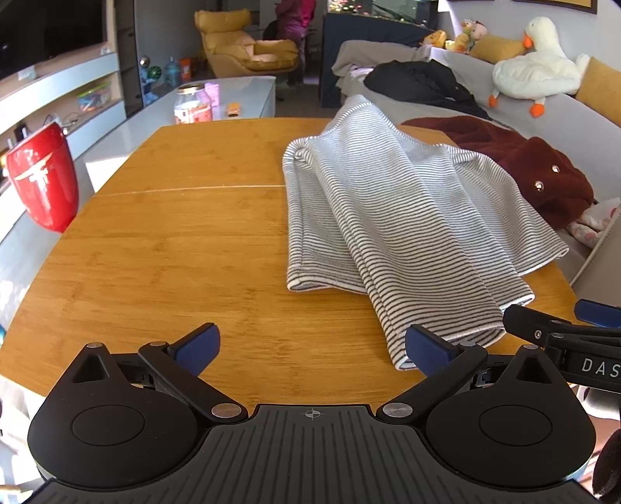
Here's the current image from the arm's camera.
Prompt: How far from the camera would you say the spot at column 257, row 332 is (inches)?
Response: 7.4

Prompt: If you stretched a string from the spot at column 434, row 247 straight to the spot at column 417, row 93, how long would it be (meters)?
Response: 1.079

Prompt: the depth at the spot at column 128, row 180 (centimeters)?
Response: 33.0

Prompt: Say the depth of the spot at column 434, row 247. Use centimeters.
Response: 22.0

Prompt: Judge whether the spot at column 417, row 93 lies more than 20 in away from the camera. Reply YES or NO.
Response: YES

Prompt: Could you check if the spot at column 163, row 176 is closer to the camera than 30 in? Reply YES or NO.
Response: YES

